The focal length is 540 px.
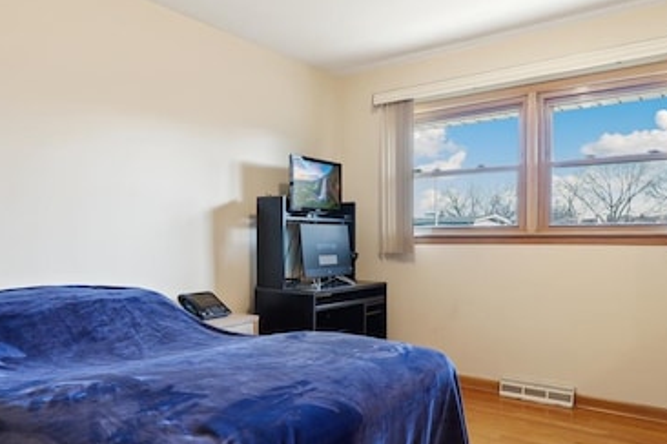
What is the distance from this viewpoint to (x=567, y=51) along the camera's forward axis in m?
3.64

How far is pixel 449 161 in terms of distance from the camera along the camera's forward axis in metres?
4.31

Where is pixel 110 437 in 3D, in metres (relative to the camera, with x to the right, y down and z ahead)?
(-0.49, 0.47, 1.15)

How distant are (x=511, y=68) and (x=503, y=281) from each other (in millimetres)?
1505

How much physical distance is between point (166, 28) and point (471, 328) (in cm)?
296

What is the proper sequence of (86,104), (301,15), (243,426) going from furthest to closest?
(301,15), (86,104), (243,426)

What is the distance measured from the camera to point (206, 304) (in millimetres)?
3365

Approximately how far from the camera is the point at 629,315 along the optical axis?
3.41 meters

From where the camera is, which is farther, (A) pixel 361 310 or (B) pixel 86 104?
(A) pixel 361 310

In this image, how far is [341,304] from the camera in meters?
3.81

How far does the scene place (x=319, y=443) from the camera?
137 centimetres

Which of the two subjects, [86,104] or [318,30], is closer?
[86,104]

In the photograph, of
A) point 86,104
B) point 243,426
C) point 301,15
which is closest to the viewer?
point 243,426

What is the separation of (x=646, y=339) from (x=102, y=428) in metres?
3.27

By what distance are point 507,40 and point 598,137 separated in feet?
3.04

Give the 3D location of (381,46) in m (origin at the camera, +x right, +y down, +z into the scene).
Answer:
(0.36, -1.32, 4.09)

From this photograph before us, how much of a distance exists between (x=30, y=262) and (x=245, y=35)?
7.06 ft

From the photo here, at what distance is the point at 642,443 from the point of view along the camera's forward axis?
2946 mm

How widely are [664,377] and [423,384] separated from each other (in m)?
2.22

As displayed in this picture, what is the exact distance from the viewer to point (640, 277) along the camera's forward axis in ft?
11.1

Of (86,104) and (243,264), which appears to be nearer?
(86,104)

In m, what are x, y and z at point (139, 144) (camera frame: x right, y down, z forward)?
(-1.18, -0.47, 3.22)

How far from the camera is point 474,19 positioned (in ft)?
11.7
